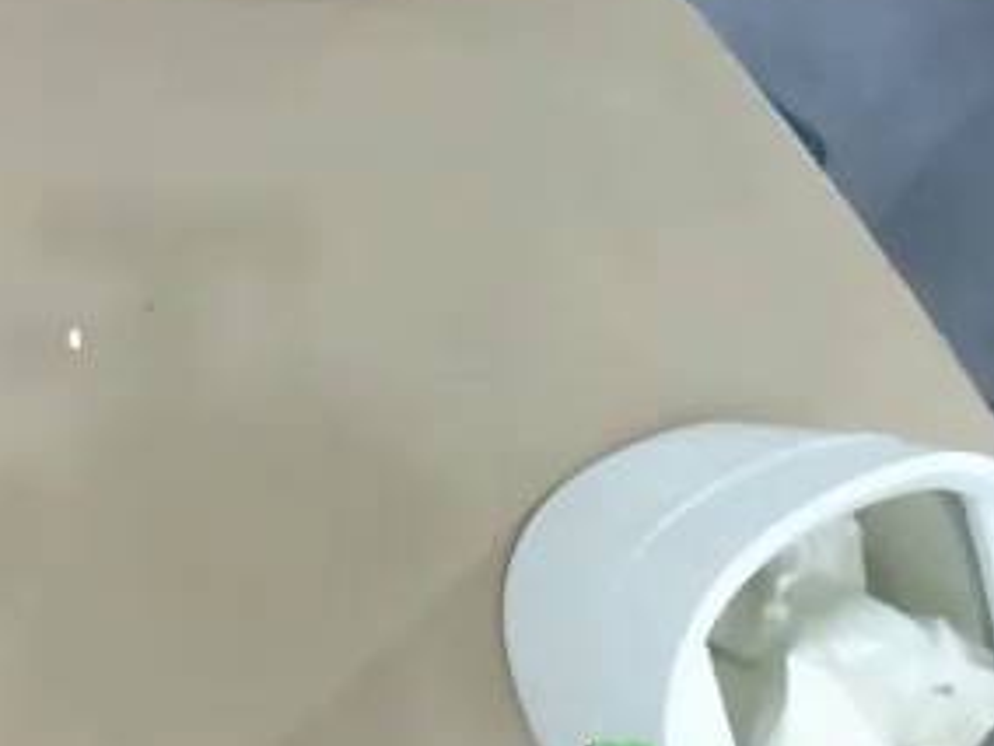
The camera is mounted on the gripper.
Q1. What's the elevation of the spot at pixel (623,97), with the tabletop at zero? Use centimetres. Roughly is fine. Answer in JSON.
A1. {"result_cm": 0}

